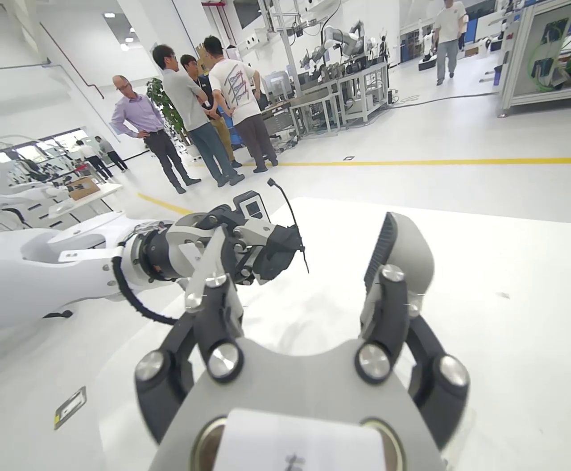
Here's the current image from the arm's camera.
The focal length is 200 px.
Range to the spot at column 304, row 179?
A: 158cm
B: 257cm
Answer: B
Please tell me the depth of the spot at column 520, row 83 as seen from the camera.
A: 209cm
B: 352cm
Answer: A
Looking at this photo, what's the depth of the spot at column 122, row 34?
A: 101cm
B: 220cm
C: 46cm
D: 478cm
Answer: D
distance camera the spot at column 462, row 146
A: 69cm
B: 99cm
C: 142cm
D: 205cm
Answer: D
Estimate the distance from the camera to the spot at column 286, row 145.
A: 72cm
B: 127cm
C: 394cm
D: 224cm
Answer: C
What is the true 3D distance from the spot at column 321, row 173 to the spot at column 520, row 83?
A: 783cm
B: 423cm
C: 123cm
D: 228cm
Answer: D
